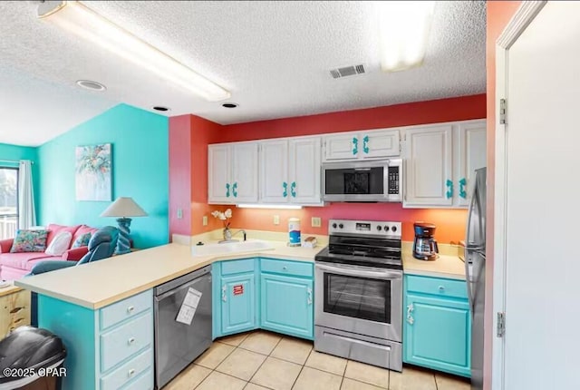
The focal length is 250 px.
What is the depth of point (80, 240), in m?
3.674
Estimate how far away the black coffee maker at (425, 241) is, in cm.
228.9
